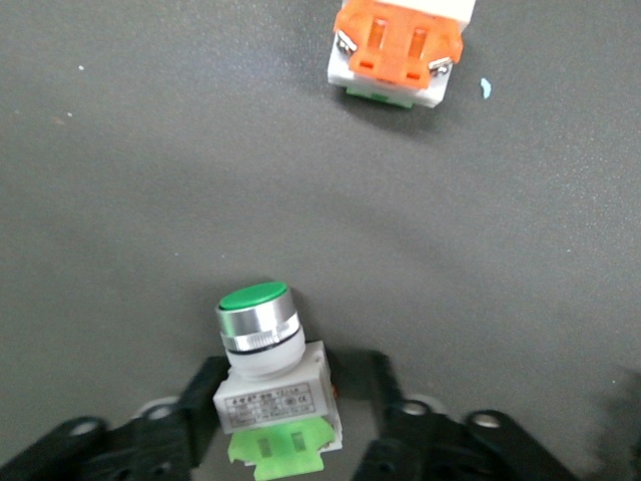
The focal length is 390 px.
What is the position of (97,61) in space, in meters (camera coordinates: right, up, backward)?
(-0.082, 0.067, -0.140)

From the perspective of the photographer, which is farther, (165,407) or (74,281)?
(74,281)

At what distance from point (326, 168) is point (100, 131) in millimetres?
85

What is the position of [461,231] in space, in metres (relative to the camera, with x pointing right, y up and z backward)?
(0.051, 0.005, -0.144)

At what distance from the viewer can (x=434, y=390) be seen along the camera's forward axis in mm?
154

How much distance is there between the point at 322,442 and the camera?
0.426 feet

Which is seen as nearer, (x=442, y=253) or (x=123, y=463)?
(x=123, y=463)

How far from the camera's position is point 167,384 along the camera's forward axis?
15.9 cm

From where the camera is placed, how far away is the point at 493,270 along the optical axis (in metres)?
0.15

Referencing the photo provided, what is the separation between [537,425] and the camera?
0.509ft

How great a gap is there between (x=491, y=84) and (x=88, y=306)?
17.4cm

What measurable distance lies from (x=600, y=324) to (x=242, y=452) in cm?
14.0

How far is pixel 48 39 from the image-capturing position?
0.457 feet

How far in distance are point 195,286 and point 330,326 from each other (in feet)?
0.18

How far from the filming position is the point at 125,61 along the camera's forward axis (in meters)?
0.14

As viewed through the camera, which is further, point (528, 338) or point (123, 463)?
point (528, 338)

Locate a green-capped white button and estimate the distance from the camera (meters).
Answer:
[265,367], 0.128 meters

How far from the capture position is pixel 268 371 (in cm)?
12.8
